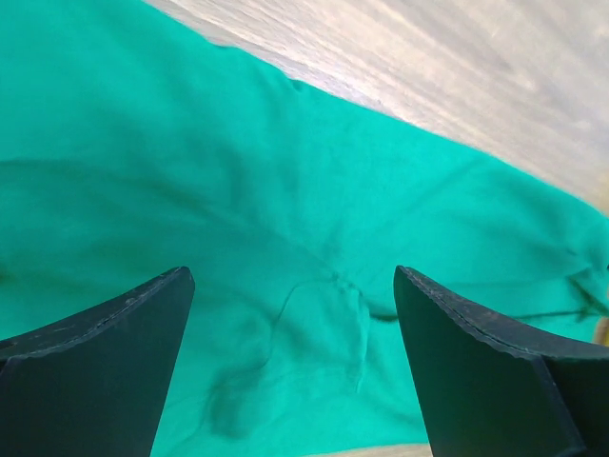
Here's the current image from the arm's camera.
> Please compare the spot at (438,369) and the spot at (490,388) and say which is nearer to the camera.
(1) the spot at (438,369)
(2) the spot at (490,388)
(2) the spot at (490,388)
